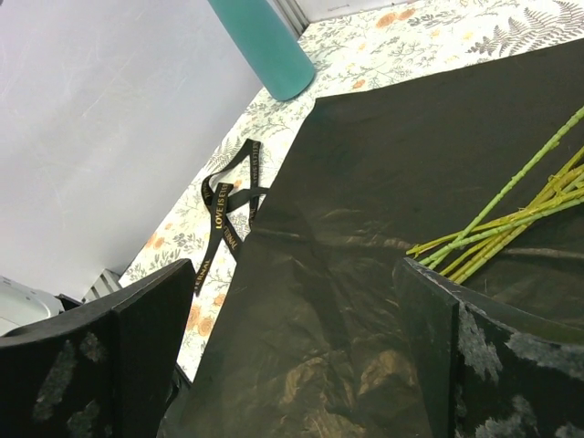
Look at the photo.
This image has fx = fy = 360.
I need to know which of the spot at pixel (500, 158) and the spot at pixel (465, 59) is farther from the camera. The spot at pixel (465, 59)
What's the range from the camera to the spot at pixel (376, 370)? About 326 mm
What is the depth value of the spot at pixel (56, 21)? About 590 mm
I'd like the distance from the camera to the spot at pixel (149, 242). About 706 mm
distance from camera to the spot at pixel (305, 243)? About 456 mm
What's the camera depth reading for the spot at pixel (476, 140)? About 395 mm
